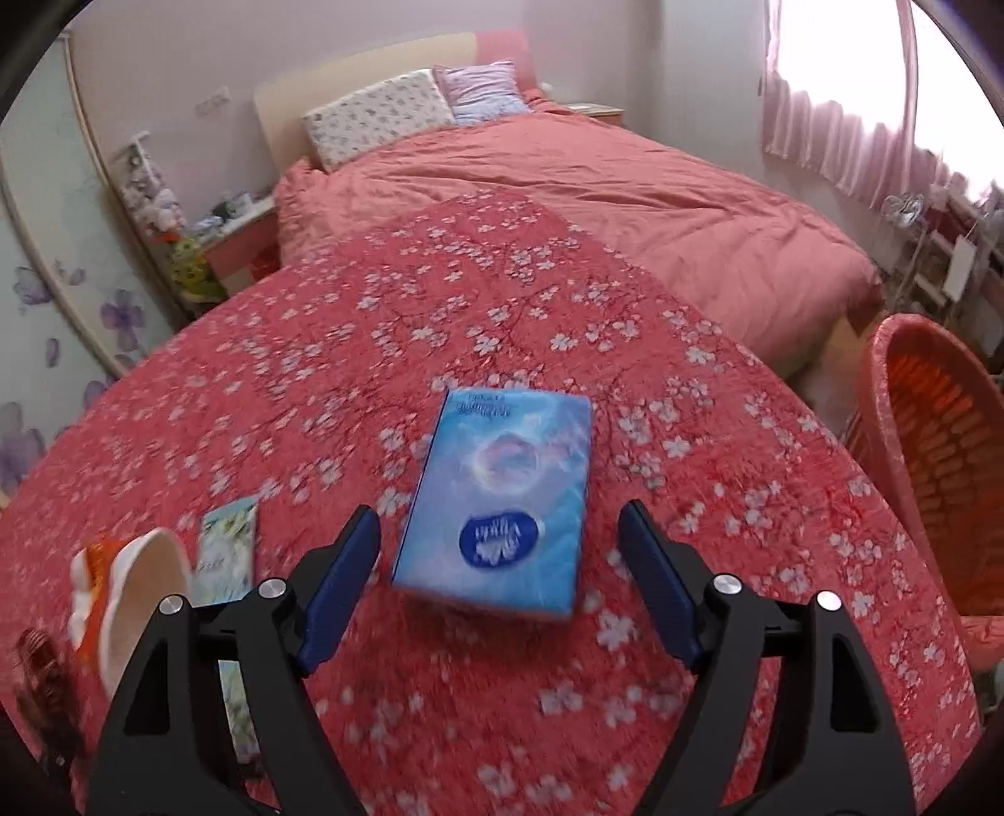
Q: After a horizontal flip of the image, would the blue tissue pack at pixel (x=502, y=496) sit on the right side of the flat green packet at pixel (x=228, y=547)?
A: no
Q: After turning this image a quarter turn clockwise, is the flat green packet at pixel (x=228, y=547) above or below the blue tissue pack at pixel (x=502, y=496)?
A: above
